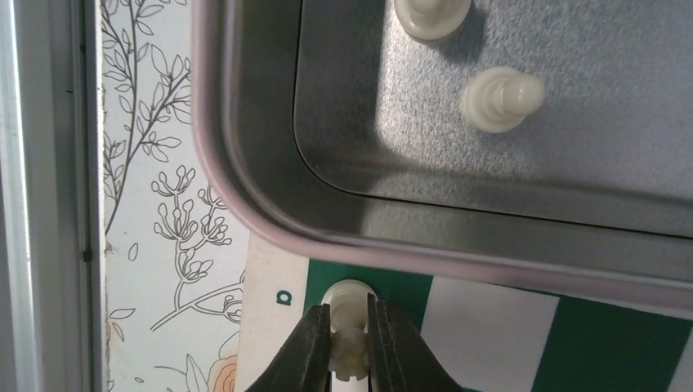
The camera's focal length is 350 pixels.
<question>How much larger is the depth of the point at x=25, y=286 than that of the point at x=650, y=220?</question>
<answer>2.7cm</answer>
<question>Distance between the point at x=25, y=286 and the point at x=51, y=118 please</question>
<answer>5.9cm</answer>
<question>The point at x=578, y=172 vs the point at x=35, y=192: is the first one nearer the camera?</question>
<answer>yep</answer>
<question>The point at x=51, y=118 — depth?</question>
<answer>11.3cm</answer>
